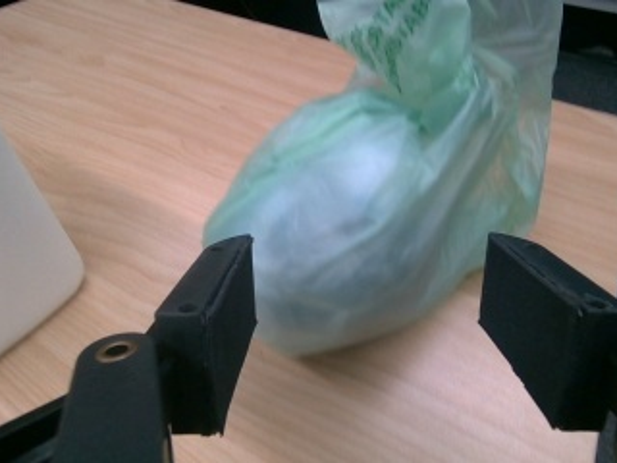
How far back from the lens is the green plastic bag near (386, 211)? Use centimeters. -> about 17.2cm
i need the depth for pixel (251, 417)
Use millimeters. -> about 230mm
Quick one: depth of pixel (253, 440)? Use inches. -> about 8.8in
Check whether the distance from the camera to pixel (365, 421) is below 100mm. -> no
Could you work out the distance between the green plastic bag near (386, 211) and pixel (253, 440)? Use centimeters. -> about 14.3cm
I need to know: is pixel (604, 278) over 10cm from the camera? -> yes
